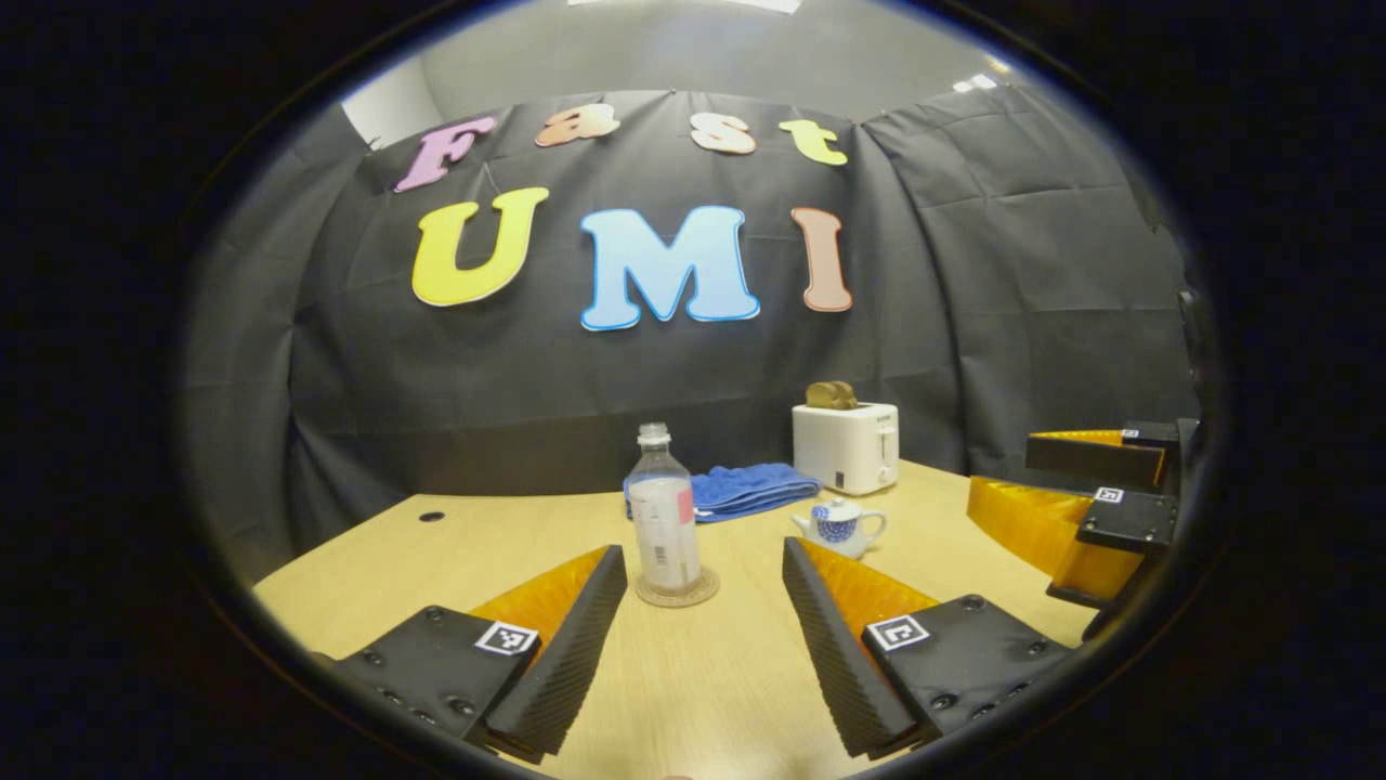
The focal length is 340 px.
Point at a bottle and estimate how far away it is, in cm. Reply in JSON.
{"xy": [662, 485], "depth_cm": 27.5}
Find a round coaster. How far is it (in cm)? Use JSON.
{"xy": [652, 594], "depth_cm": 28.6}
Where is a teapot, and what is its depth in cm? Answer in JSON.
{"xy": [835, 529], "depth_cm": 30.5}
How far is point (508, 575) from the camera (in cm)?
31.6
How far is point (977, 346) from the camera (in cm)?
62.8
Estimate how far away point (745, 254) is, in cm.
70.2
